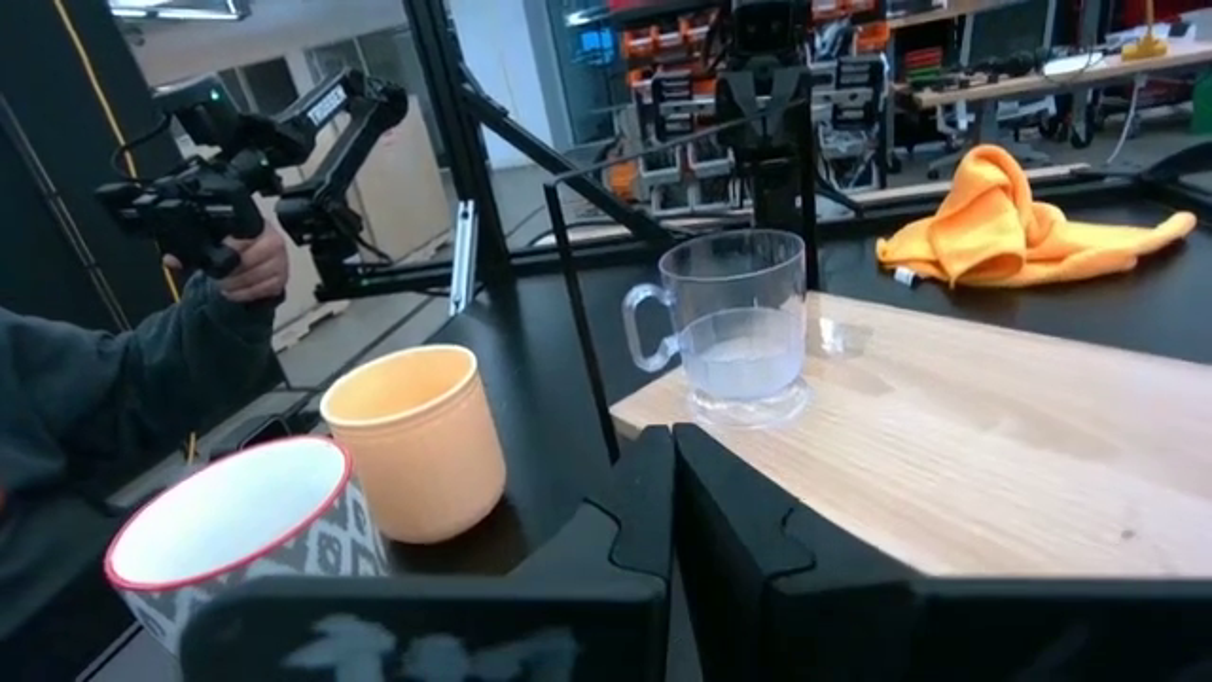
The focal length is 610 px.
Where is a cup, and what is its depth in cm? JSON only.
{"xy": [419, 429], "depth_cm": 31.1}
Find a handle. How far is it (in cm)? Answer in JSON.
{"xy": [641, 296], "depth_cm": 29.3}
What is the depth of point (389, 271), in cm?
85.3
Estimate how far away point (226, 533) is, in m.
0.23
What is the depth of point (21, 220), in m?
1.89
